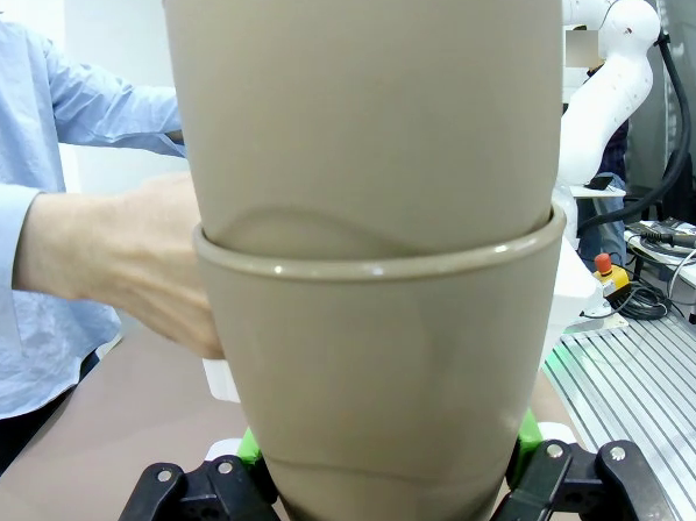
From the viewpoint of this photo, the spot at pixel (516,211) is 2.6 inches away.
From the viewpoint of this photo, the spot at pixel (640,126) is 107.0 inches away.
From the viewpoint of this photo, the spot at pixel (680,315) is 29.4 inches away.
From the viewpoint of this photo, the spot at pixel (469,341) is 2.6 inches away.
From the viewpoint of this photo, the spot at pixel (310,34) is 2.0 inches away.
